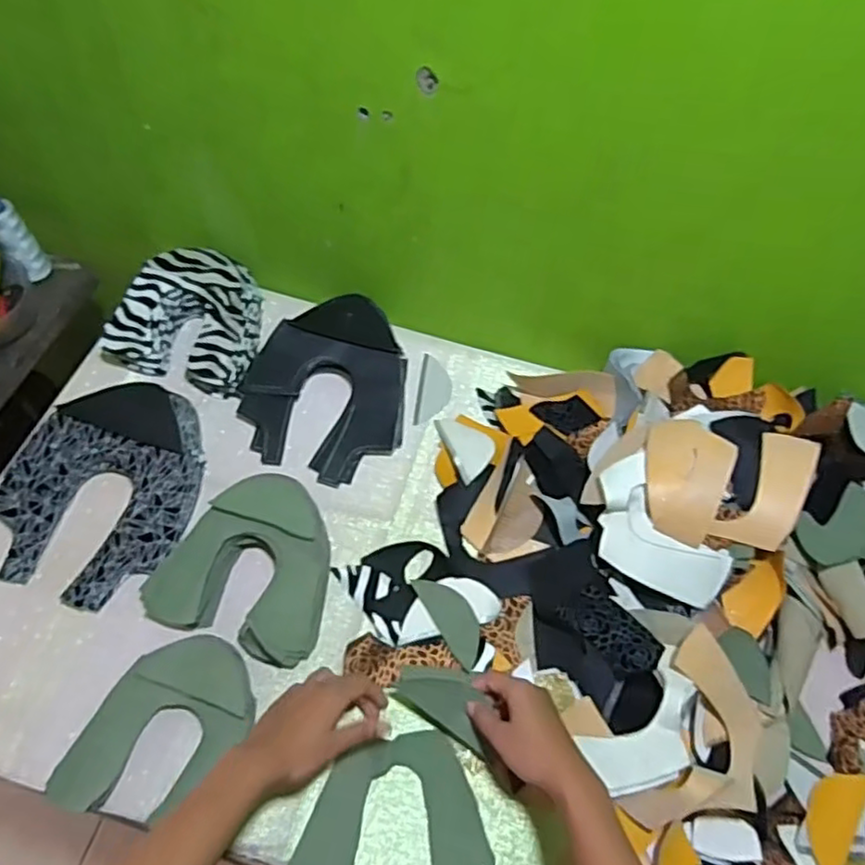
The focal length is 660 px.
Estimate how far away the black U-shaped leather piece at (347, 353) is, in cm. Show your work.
Endpoints: (332, 298), (332, 487)
Physical span ≈ 22.6 cm
Apparent span = 487 - 298 = 189 px
Depth = focal length * physical span / apparent span = 660 * 22.6 / 189 = 78.9 cm
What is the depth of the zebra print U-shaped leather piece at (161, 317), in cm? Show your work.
Endpoints: (116, 306), (259, 349)
Physical span ≈ 18.3 cm
Apparent span = sqrt((259 - 116)^2 + (349 - 306)^2) = 149 px
Depth = focal length * physical span / apparent span = 660 * 18.3 / 149 = 81.1 cm
